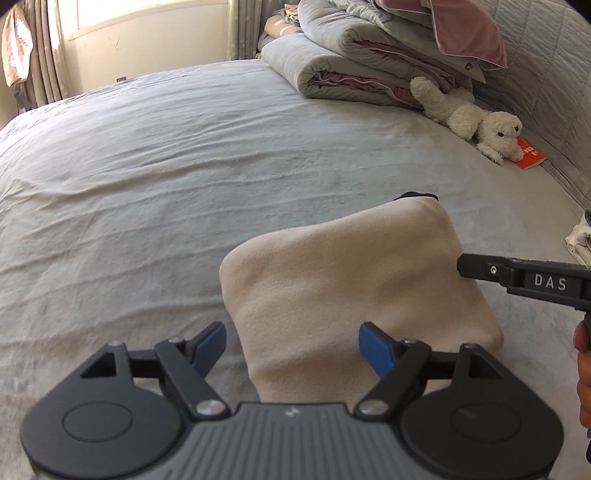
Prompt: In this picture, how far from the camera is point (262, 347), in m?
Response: 0.161 m.

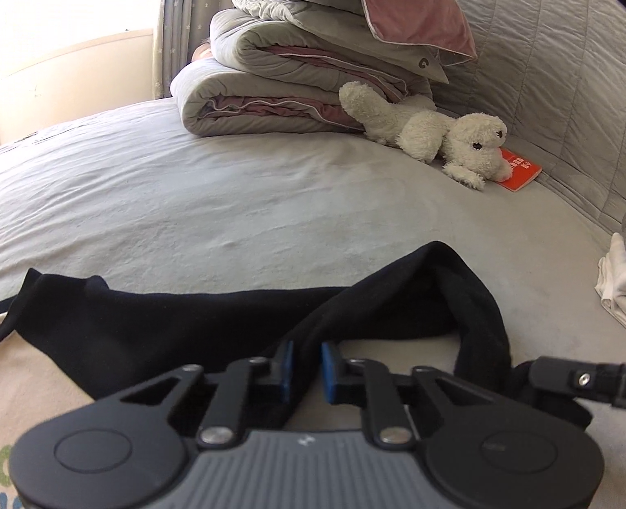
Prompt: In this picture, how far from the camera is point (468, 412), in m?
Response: 0.061 m.

